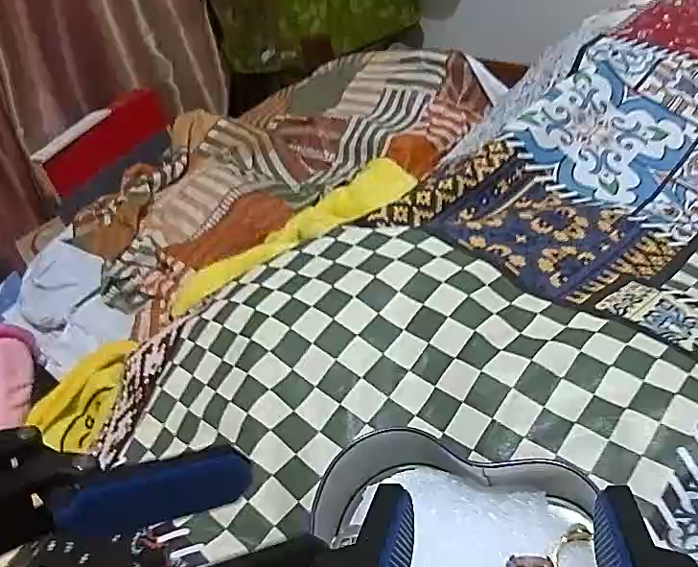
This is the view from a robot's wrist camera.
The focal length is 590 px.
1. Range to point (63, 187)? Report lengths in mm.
Measured from the camera, point (63, 187) is 1068 mm away.
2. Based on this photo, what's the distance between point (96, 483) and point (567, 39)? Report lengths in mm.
Measured in 3D, the distance from point (96, 483) to point (567, 39) is 577 mm.
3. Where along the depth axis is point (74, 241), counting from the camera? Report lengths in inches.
From the lens, point (74, 241) is about 32.5 in away.
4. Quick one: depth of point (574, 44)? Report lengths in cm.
Point (574, 44) lies at roughly 48.9 cm from the camera.
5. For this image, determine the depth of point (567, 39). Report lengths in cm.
From the viewpoint of this photo, point (567, 39) is 54.6 cm away.
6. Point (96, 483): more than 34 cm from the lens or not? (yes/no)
No.
